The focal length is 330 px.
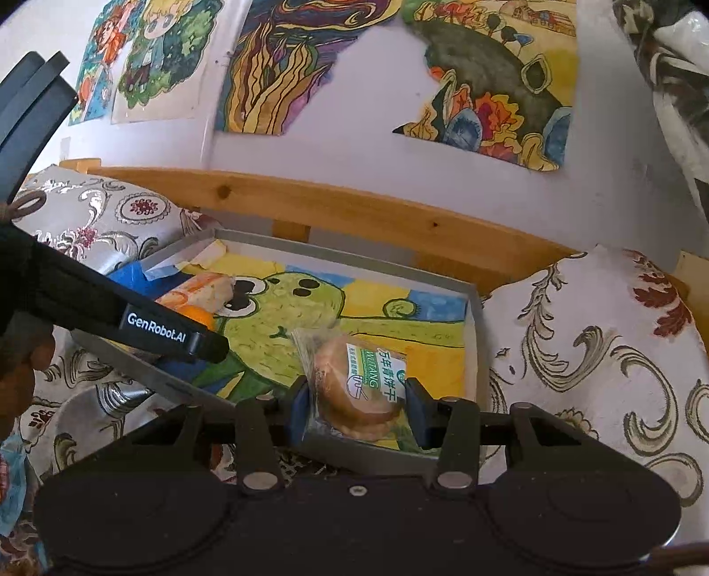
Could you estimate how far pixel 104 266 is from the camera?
0.924 ft

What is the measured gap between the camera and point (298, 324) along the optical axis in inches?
12.14

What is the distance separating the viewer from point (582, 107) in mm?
328

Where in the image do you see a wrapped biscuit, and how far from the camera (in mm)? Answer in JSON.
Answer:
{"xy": [355, 390], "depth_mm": 132}

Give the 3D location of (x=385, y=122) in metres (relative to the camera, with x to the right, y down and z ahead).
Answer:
(0.036, -0.250, 0.405)

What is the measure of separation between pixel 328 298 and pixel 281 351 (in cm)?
10.4

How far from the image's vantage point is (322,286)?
0.376m

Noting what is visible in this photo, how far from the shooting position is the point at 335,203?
0.390m

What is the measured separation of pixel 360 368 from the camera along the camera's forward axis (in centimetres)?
14.0

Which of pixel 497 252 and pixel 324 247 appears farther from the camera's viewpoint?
pixel 324 247

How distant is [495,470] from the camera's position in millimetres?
168

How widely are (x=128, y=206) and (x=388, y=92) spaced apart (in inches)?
14.95

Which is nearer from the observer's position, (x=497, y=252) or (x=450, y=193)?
(x=497, y=252)

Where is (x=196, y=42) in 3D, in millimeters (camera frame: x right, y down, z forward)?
(-292, -470, 398)

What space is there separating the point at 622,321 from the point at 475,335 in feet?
0.438

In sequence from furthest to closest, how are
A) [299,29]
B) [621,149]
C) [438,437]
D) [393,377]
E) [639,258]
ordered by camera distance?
[299,29] → [621,149] → [639,258] → [393,377] → [438,437]

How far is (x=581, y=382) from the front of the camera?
178 millimetres

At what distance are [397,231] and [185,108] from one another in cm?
43.7
